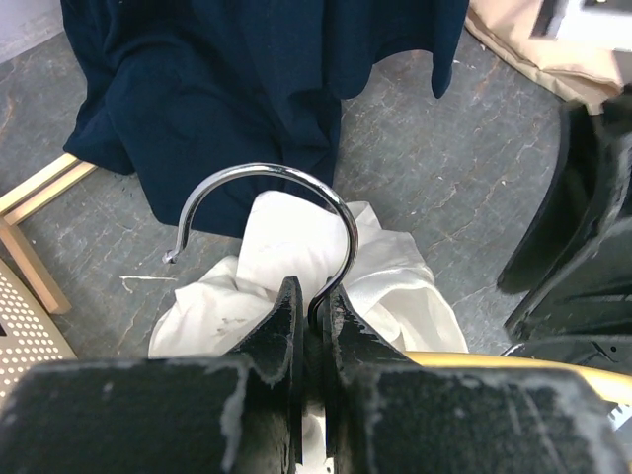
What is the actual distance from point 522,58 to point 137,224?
551mm

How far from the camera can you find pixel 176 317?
415 millimetres

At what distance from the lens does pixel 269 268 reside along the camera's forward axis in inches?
16.52

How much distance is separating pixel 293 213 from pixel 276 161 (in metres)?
0.076

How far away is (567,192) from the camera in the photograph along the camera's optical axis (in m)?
0.217

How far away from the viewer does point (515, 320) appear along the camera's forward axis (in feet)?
0.683

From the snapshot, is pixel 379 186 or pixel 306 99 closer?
pixel 306 99

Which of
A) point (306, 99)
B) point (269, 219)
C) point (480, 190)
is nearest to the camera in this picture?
point (306, 99)

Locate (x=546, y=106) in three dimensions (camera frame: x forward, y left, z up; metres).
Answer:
(0.512, -0.302, 0.175)

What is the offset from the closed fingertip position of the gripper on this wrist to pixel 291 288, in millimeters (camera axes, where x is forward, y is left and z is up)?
(-21, 8, 2)

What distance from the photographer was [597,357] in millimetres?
423

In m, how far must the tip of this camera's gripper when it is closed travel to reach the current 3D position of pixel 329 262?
0.289

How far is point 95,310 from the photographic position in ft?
1.465

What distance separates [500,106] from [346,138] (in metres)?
0.213

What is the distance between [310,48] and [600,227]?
9.17 inches

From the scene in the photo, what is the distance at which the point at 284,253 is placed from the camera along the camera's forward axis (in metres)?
0.427

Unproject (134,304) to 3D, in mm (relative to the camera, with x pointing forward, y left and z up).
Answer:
(448, 219, -80)

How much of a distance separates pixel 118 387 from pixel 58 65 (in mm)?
664

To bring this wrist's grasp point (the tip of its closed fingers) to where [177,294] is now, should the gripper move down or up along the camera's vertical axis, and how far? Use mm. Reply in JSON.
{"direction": "down", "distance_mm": 45}

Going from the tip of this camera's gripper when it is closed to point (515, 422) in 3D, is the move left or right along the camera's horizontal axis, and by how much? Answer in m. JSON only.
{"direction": "right", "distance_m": 0.018}

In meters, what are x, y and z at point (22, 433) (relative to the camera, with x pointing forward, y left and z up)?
(0.030, 0.024, -0.016)

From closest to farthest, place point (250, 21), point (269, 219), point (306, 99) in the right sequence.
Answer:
point (250, 21) → point (306, 99) → point (269, 219)

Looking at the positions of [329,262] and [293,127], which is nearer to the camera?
[293,127]

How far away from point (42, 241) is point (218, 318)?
0.259m

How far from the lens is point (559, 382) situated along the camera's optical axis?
0.107 feet

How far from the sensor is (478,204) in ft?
1.564

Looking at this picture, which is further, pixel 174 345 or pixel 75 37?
pixel 75 37
